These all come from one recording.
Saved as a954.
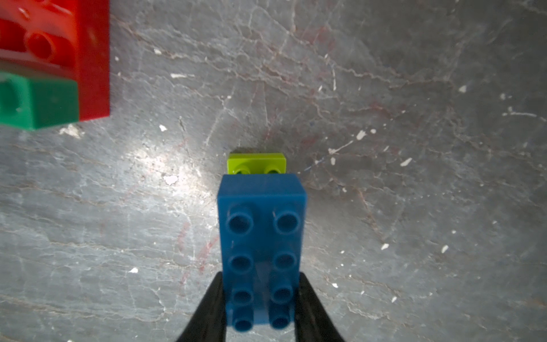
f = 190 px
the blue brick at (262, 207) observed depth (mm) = 68
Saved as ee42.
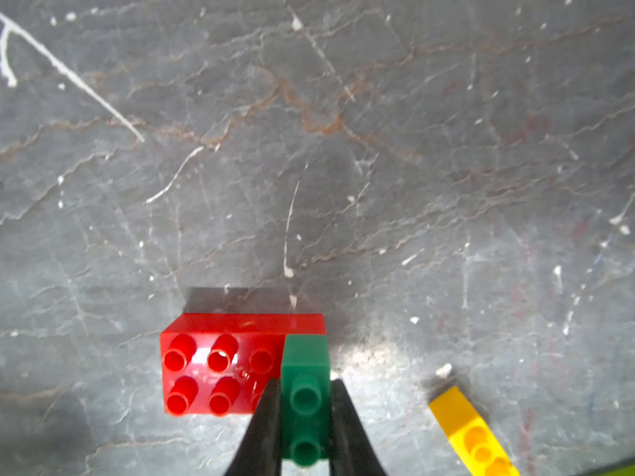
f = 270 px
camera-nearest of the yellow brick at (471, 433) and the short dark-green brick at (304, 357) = short dark-green brick
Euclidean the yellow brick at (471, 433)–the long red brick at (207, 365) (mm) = 107
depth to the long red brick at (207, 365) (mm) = 99
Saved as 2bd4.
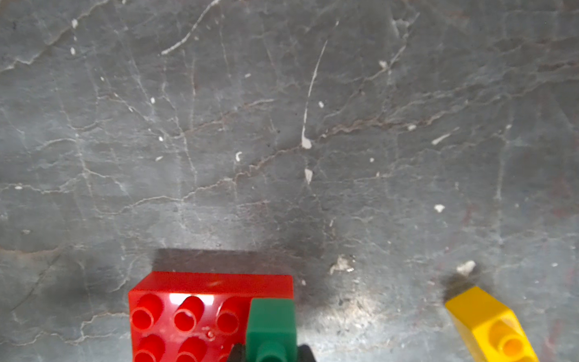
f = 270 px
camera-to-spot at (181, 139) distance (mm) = 114
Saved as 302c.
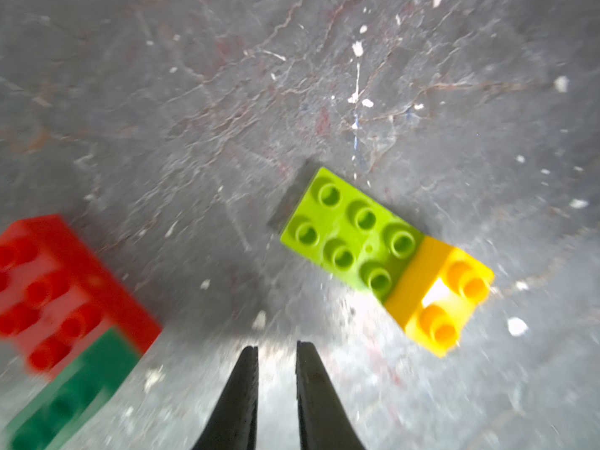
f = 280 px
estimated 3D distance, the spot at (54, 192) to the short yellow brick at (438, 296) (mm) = 150
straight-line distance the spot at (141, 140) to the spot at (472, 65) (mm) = 138
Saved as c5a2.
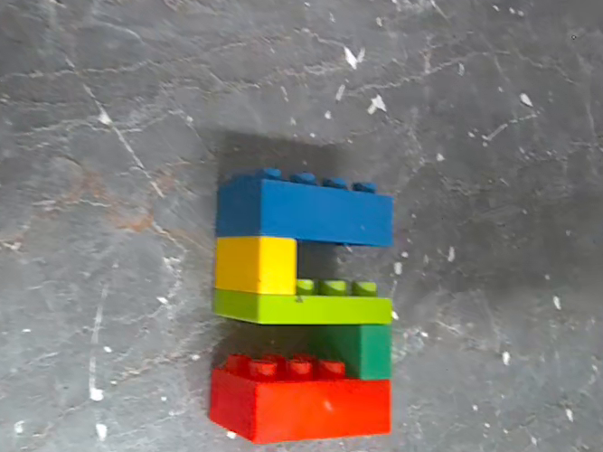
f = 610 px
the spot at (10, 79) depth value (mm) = 191
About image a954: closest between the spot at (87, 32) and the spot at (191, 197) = spot at (87, 32)
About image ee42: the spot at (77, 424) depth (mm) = 123
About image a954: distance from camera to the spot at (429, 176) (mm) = 125
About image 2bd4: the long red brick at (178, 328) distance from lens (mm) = 97
